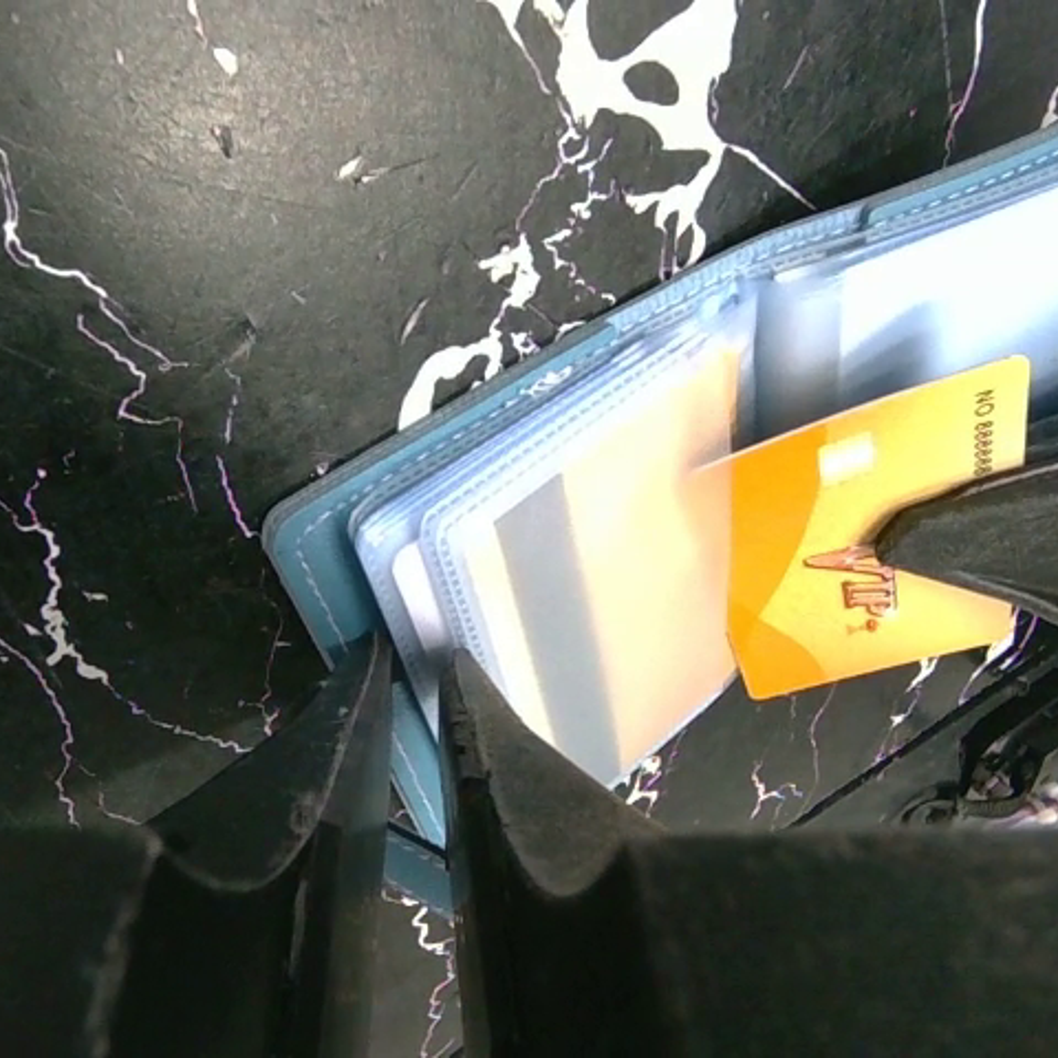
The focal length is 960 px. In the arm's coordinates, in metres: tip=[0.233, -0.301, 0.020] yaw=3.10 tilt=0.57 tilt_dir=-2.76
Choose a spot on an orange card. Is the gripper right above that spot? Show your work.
Orange card: pixel (856, 552)
Where the gripper would land: (408, 651)
Gap right in the image ≈ 0.083 m
Gap up in the image ≈ -0.003 m
Image right, in the arm's axes = (cos(yaw), sin(yaw)) = (cos(3.10), sin(3.10)) = (-0.999, 0.042)
Image up, in the arm's axes = (-sin(yaw), cos(yaw)) = (-0.042, -0.999)
Move = gap right × image right + gap up × image up = 0.083 × (-0.999, 0.042) + (-0.003) × (-0.042, -0.999) = (-0.083, 0.006) m
New position = tip + move = (0.233, -0.301) + (-0.083, 0.006) = (0.150, -0.295) m
Length of the move = √((-0.083)² + 0.006²) = 0.083 m
Lined up (within 0.02 m)? 0.083 ≥ 0.02, so no
